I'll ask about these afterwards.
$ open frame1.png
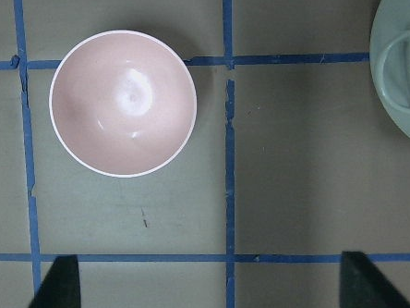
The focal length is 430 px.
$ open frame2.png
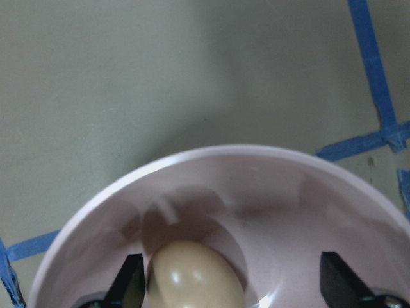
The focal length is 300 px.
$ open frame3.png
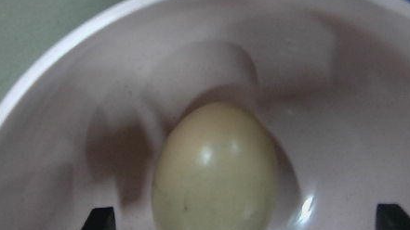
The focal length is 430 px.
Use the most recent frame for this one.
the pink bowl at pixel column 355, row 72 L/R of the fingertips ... Right
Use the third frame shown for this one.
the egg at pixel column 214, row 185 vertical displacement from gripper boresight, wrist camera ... Up by 0.020m
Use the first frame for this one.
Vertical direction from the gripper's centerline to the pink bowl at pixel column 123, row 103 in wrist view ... Up
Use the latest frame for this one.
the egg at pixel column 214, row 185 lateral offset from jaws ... Left by 0.011m
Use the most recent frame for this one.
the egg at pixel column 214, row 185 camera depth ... 0.139m
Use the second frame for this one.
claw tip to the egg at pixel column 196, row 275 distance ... 0.027m
